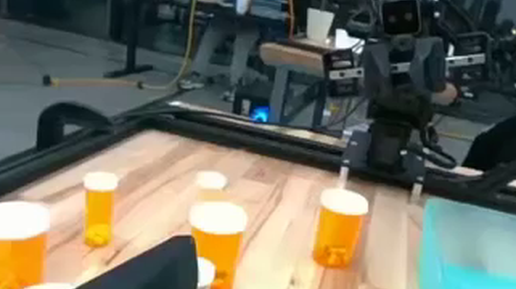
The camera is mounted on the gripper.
[request] Does the round white cap seen at (8, 222) lie within pixel columns 0 to width / 2?
[reply] yes
[request] Is it true that the round white cap seen at (8, 222) is anywhere but the left half of the image?
[reply] no
